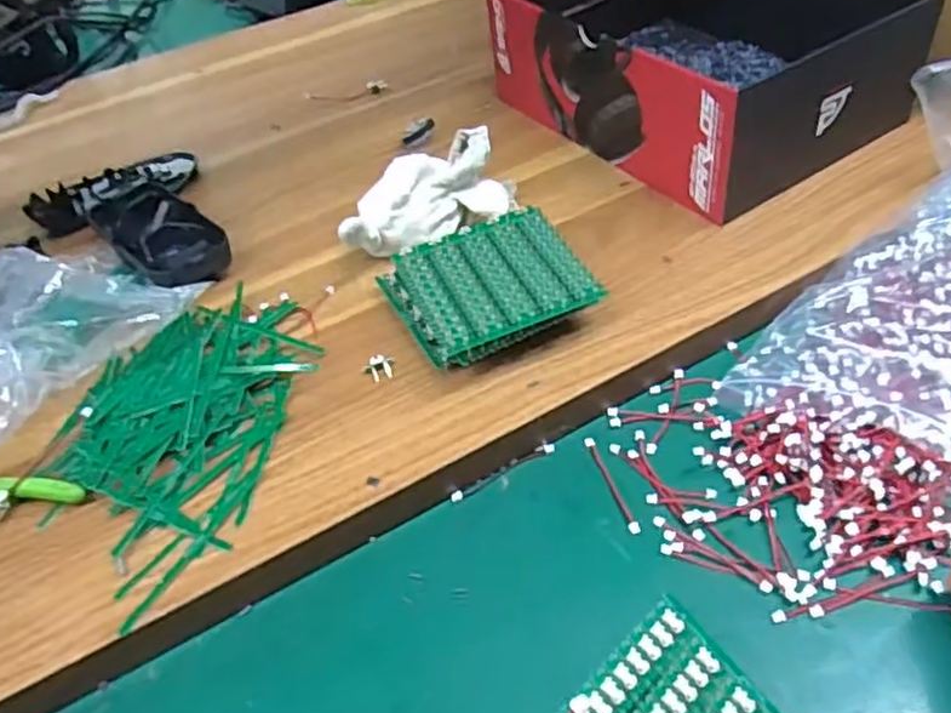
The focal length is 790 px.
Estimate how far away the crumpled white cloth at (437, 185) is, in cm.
48.7
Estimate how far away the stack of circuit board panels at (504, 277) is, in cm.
43.1
